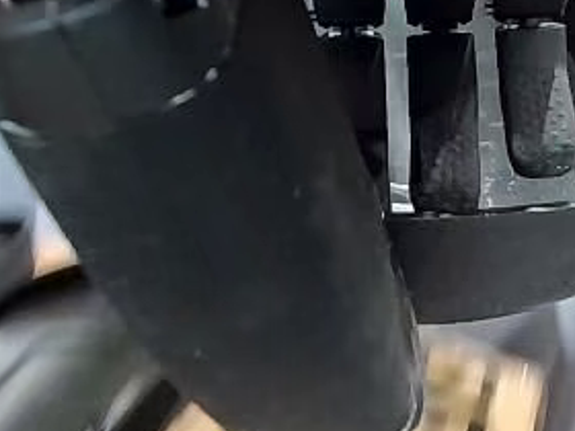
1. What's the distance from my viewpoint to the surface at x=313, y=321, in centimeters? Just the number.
7.7
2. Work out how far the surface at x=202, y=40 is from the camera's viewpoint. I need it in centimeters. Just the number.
5.4
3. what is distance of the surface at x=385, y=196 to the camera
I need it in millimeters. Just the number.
118
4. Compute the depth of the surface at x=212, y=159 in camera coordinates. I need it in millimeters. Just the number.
61
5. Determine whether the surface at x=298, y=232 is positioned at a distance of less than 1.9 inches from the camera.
No.
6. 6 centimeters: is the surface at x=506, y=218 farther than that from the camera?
Yes.
